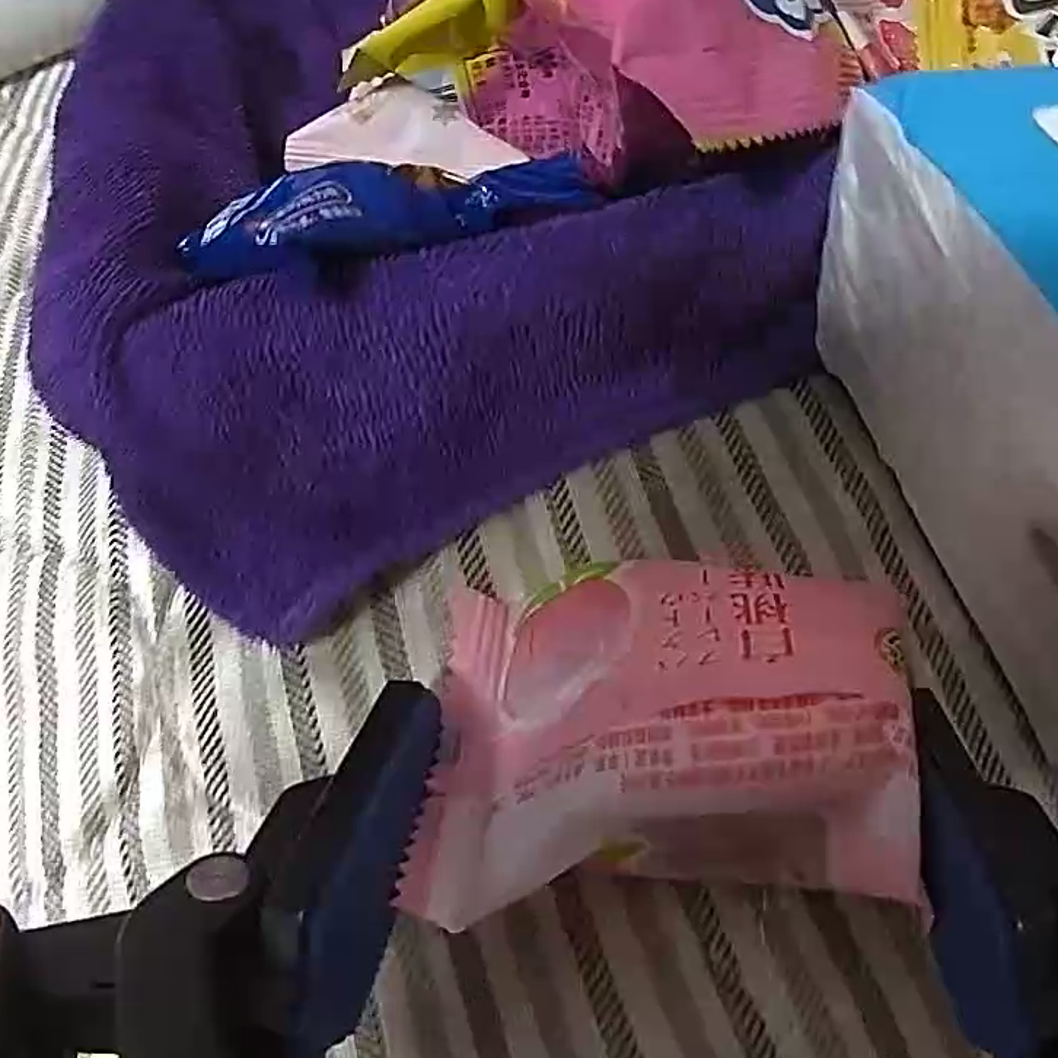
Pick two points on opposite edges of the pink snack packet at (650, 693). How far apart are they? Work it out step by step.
Physical span ≈ 4.0 cm
Endpoints: (645, 561), (659, 876)
Apparent span = sqrt((659 - 645)^2 + (876 - 561)^2) = 315 px
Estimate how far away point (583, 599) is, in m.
0.11
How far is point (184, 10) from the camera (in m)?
0.18
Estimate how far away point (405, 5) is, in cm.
16.3
